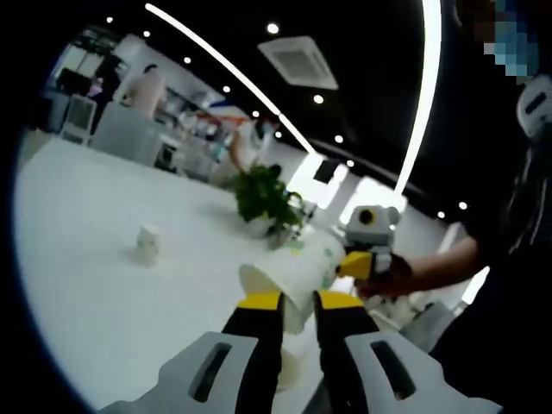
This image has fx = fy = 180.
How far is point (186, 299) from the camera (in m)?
0.28
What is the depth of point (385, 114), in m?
2.51
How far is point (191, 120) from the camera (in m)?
3.52
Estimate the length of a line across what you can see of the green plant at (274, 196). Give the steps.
True span ~ 31.6 cm
Endpoints: (236, 193), (301, 199)
Apparent span = sqrt((301 - 236)**2 + (199 - 193)**2) = 65 px
